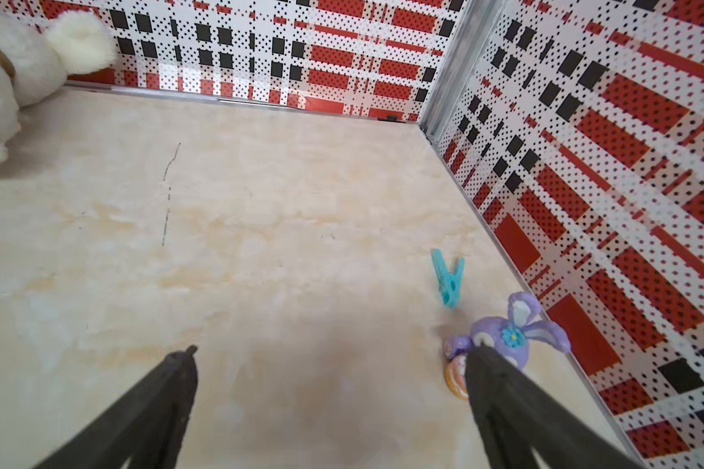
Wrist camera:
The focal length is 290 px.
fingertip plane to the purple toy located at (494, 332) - 8.1cm
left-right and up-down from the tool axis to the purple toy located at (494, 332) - right 10.8cm and down 7.2cm
